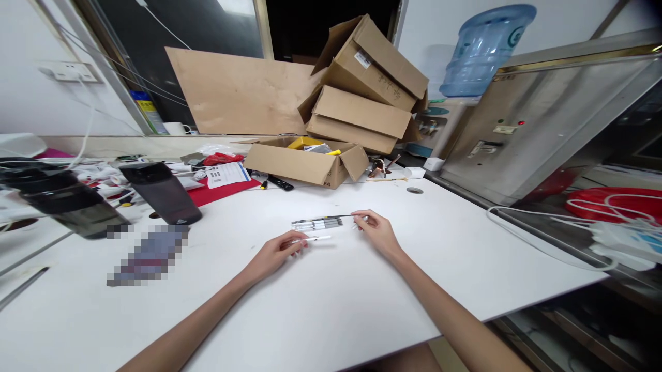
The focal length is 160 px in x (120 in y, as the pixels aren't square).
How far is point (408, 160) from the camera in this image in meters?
1.025

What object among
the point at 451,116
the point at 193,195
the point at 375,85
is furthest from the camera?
the point at 451,116

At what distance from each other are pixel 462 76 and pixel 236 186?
4.285ft

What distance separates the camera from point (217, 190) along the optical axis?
624 mm

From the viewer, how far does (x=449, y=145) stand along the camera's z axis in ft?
2.843

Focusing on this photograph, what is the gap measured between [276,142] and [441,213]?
80.6 cm

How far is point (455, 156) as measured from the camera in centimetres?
75.1

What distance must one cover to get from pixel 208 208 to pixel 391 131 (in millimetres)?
847

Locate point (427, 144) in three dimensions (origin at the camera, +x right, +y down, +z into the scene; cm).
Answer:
(55.7, -32.6, 100.5)

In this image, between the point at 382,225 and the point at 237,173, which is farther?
the point at 237,173

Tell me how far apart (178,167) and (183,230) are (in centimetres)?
43.7

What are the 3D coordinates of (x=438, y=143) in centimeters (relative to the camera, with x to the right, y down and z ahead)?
(57.5, -30.2, 92.7)

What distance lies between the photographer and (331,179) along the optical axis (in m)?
0.648

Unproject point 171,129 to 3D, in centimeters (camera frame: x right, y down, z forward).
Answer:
(-97.8, -42.3, 94.9)

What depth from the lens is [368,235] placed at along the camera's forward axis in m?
0.359

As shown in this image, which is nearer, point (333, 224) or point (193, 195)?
point (333, 224)

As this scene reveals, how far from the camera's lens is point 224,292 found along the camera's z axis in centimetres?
25.4

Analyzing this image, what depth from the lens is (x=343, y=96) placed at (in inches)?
29.32

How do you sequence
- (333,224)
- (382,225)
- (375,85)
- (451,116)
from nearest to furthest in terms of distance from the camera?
(382,225), (333,224), (375,85), (451,116)

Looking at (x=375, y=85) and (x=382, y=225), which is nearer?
(x=382, y=225)

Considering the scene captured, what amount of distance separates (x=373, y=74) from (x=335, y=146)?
1.409 feet

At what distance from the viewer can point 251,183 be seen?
2.215ft

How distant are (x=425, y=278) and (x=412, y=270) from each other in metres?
0.023
